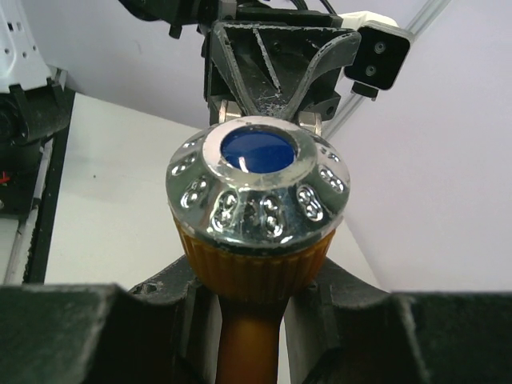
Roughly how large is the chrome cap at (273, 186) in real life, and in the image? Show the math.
Actual size ≈ 4.5 cm
Endpoints: (166, 186), (349, 186)
Size in pixels = 349 − 166 = 183 px
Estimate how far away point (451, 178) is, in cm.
68.6
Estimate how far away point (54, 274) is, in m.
0.398
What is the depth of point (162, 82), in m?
0.747
